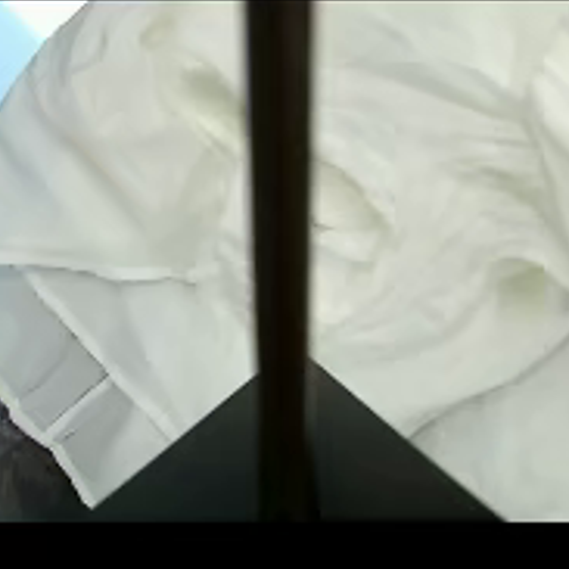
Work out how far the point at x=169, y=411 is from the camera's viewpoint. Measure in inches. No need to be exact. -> 16 in
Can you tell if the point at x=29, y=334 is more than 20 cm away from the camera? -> yes
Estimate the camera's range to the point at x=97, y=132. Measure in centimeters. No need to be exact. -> 41 cm
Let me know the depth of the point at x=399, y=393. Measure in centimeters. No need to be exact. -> 42 cm
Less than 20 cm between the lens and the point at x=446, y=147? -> no
